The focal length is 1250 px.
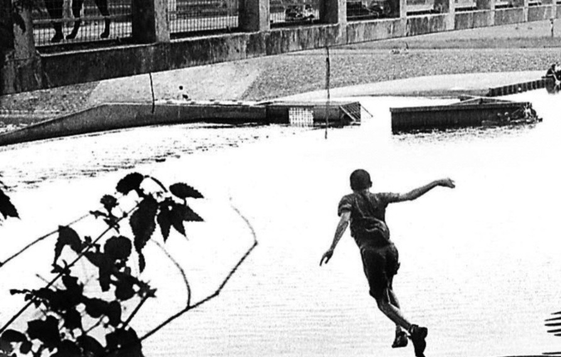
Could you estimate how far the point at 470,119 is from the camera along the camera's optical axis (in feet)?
88.3

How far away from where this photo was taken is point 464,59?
156ft

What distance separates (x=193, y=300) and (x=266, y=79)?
25.1 m

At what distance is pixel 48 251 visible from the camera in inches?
637

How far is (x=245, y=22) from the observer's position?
10.5 metres

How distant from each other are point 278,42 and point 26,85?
3808mm

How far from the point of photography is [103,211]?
2.44 m

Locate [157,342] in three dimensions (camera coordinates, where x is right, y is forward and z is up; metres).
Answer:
(-1.17, 12.06, -1.57)

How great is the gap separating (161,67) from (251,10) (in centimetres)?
160

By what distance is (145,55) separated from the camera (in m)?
8.73

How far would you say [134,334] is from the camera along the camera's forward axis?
2037 mm

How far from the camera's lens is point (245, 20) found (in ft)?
34.2

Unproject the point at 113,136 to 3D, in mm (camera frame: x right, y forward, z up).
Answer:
(-3013, 22947, 760)

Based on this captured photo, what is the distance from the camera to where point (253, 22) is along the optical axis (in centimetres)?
1044

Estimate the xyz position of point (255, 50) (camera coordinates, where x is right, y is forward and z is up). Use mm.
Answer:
(-209, 10474, 1067)

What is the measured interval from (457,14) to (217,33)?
6.71 metres

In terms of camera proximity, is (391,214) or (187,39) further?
(391,214)

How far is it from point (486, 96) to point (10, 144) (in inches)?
672

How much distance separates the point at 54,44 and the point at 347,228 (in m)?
3.69
